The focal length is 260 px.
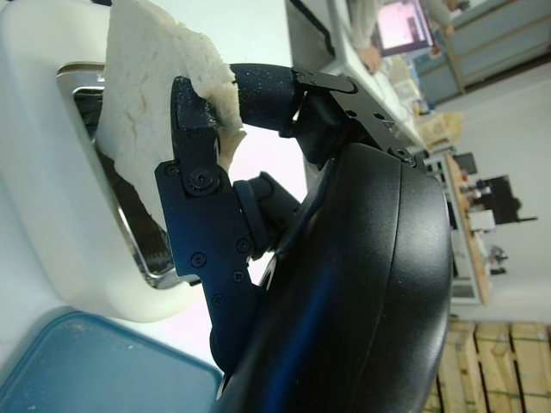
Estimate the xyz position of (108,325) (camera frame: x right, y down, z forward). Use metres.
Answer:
(-0.174, 0.138, 0.286)

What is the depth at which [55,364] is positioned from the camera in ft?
0.82

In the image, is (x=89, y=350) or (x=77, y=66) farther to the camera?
(x=89, y=350)

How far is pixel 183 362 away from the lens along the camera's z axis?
0.33 metres

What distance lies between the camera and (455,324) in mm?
2752

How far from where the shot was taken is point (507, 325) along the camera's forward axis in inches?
99.34

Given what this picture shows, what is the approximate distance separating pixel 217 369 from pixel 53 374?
192 millimetres

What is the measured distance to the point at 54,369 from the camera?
0.812ft

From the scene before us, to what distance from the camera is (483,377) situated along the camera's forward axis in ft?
7.87

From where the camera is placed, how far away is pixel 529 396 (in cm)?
215.7

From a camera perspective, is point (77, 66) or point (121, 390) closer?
point (77, 66)

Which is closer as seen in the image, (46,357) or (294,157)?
(46,357)

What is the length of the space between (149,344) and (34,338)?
11.4 cm

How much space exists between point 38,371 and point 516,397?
3.58 m

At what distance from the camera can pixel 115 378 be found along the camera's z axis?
0.920 feet

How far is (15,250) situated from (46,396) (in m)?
0.14

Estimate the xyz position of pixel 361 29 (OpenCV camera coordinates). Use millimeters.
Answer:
(379, -680, 1015)

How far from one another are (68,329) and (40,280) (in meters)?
0.06

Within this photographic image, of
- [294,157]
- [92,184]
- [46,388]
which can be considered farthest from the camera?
[294,157]

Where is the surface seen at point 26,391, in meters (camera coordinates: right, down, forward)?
(-0.223, 0.176, 0.229)

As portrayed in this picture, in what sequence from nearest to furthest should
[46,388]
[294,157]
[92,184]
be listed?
[92,184], [46,388], [294,157]

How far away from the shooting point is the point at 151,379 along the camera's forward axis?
0.30 m

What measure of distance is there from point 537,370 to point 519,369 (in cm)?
13.8
